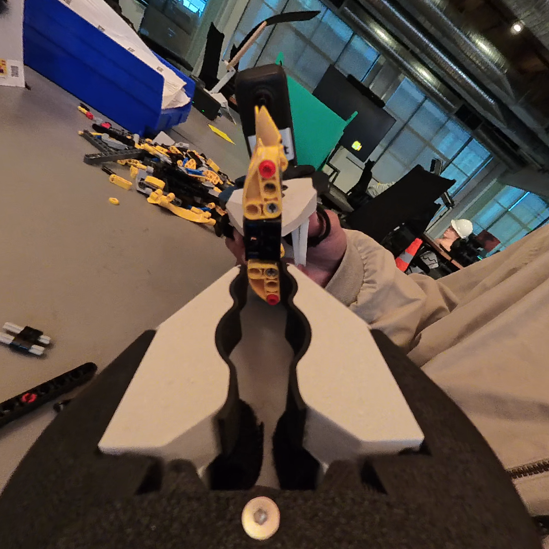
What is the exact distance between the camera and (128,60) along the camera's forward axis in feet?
1.586

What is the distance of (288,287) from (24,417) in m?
0.142

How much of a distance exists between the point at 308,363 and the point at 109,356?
0.163m

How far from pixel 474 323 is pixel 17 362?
40.3cm

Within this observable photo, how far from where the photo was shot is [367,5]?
16.469 ft

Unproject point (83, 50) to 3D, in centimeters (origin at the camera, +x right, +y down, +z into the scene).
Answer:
(-27.9, -32.0, 48.1)

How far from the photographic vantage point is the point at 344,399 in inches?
2.83

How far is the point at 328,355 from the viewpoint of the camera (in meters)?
0.085

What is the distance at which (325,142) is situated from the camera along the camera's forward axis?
1.455 m

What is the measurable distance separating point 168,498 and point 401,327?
39.2cm

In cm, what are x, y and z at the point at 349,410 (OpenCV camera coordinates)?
(1.7, 3.1, 6.9)

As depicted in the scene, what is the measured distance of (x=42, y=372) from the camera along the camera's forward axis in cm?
16.4

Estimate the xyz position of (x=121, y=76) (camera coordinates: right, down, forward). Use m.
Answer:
(-0.230, -0.291, 0.495)

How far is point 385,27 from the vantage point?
5.224 meters

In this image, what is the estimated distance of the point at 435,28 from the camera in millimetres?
4393

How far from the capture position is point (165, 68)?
2.116 ft
